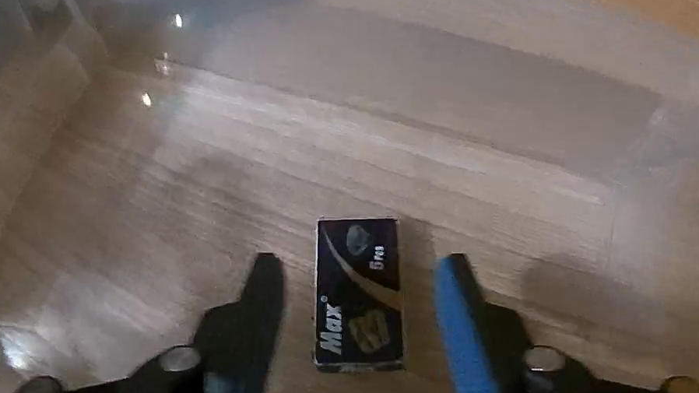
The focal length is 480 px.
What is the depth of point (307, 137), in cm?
18.5
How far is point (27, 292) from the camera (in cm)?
15.4
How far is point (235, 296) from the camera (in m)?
0.155
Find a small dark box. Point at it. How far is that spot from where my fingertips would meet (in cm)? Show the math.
Where the fingertips would meet: pixel (360, 284), depth ≈ 12.9 cm
Small dark box: pixel (359, 324), depth ≈ 13.7 cm
Forward = object depth - fingertip depth = 13.7 - 12.9 = 0.8 cm
Right of the fingertips ≈ 0.0 cm
Down from the fingertips ≈ 1.5 cm
Straight-line distance = sqrt(forward^2 + right^2 + down^2) = sqrt(0.8^2 + 0.0^2 + 1.5^2) = 1.7 cm
